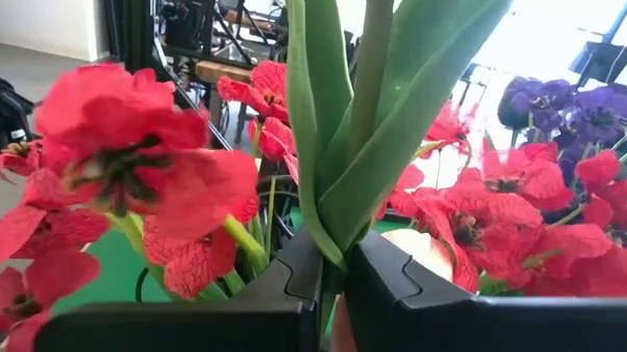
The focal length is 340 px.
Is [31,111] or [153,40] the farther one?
[31,111]

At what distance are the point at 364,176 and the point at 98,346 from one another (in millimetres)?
63

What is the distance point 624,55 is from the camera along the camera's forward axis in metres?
3.05

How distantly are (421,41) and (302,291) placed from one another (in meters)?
0.06

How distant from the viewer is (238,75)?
5.013ft

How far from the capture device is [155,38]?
53.0 centimetres

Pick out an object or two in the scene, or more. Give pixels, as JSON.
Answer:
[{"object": "tulip stem", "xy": [354, 127]}]

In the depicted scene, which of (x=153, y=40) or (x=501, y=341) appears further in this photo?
(x=153, y=40)

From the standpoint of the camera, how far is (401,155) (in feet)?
0.27

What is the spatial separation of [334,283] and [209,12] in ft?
6.50

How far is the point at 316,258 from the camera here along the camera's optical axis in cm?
7.5

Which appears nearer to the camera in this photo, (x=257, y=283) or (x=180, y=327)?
(x=180, y=327)

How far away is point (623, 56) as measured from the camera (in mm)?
3054

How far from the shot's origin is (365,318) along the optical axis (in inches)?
3.07

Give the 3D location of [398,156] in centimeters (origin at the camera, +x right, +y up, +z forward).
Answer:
(2.1, 0.5, 8.2)

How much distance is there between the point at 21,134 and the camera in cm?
60.0

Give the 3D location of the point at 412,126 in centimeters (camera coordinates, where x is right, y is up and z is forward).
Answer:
(2.3, 1.2, 8.0)
